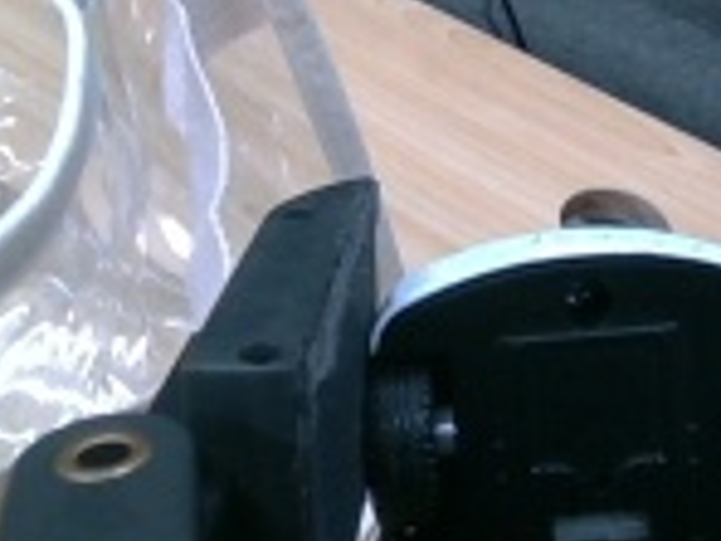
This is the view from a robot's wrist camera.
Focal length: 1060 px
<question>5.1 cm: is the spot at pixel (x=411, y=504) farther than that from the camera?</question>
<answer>Yes</answer>
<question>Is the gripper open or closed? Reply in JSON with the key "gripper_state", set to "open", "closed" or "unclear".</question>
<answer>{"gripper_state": "unclear"}</answer>
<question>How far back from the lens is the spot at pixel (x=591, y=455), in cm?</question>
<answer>9.1</answer>
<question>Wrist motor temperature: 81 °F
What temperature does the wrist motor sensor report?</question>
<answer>The wrist motor temperature is 81 °F.</answer>
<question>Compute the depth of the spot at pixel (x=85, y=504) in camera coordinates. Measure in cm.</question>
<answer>6.5</answer>
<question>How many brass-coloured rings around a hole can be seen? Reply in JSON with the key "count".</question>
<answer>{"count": 1}</answer>
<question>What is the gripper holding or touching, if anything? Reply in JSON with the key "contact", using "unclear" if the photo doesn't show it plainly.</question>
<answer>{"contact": "unclear"}</answer>
